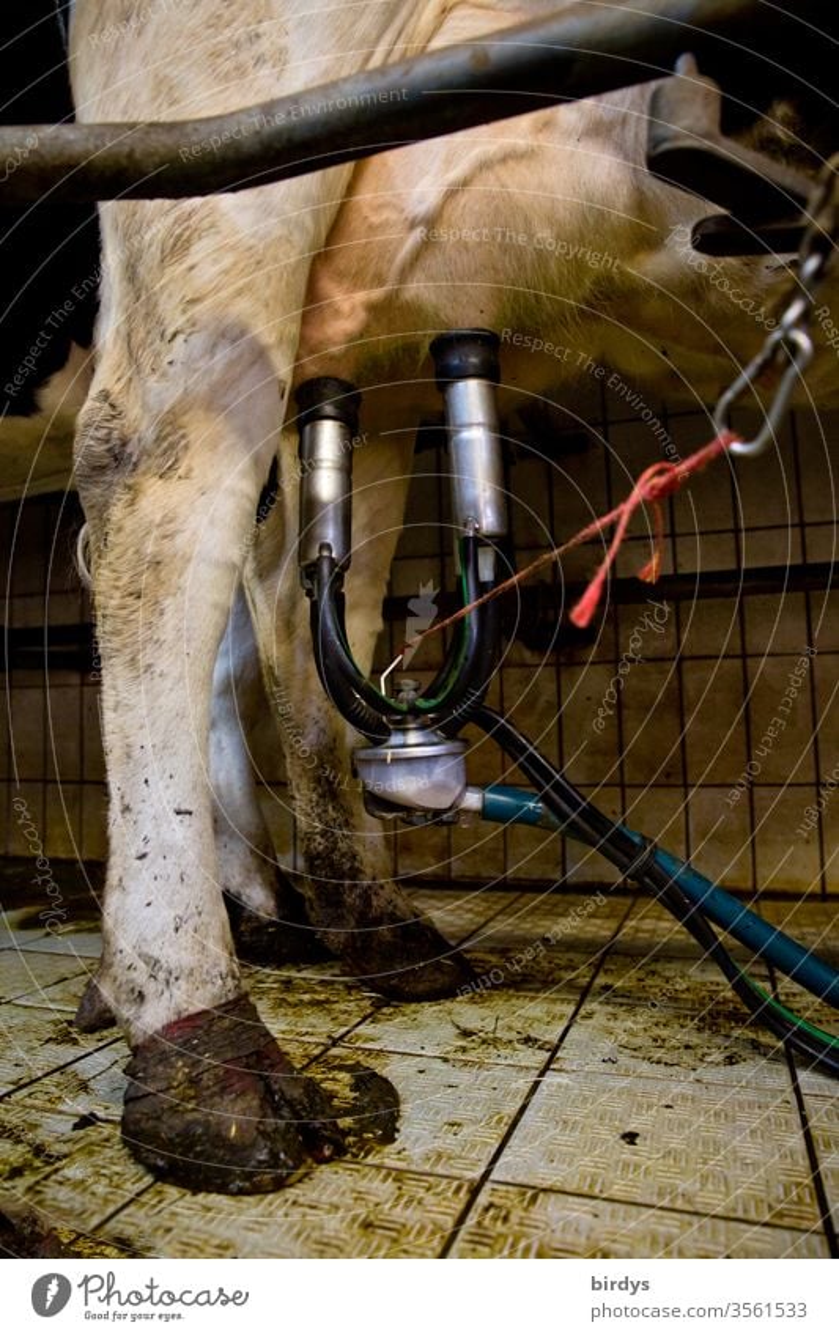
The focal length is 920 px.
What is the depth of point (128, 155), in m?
0.88
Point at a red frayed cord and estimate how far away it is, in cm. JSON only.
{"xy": [620, 520], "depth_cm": 72.4}
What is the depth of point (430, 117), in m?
0.81
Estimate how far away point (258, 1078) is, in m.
1.06
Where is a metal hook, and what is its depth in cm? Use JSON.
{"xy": [781, 395], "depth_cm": 59.9}
